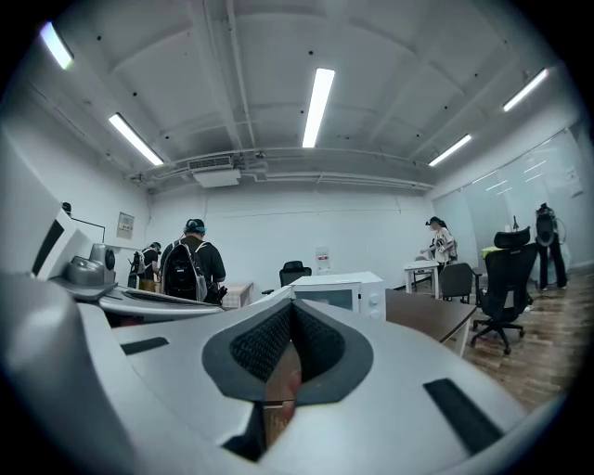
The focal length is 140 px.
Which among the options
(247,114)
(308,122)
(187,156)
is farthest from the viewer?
(187,156)

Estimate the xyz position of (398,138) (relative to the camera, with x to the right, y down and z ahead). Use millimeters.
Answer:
(2596, -2384, 2653)

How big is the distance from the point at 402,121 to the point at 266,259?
425.9 cm

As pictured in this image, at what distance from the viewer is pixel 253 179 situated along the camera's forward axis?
3.079 meters

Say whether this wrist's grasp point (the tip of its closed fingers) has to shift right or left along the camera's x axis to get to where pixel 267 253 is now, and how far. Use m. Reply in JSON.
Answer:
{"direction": "left", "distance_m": 0.553}

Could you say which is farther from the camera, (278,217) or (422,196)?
(422,196)

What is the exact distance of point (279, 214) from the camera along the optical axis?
2978 mm

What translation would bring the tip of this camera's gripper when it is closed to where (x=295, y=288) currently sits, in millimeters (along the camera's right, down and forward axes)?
(8, 217, 547)

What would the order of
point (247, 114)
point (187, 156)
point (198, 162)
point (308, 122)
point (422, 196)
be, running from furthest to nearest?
point (422, 196) > point (187, 156) > point (198, 162) > point (247, 114) > point (308, 122)

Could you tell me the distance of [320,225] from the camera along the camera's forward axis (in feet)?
9.862

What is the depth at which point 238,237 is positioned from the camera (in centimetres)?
280.9

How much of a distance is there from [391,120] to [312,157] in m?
1.993

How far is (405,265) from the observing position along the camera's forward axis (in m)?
2.077

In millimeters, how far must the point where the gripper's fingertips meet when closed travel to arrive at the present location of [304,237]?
2825

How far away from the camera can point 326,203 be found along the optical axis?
3132 millimetres

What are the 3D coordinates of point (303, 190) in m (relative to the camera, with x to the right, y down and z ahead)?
(0.198, -0.985, 3.143)

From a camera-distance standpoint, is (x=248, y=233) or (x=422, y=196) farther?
(x=422, y=196)

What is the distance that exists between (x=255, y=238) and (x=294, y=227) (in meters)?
0.846

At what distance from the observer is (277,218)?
2959 mm

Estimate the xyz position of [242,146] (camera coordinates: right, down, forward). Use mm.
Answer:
(-1096, -1821, 2551)

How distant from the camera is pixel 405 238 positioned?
3165 millimetres

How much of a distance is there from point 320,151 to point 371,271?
2.934m

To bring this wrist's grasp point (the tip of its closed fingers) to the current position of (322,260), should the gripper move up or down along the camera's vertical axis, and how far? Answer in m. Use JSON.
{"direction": "down", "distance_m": 0.496}

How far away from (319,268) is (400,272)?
2.184 m

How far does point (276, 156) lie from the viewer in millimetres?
2628

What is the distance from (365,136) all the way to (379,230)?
2282 millimetres

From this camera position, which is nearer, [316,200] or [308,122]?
[308,122]
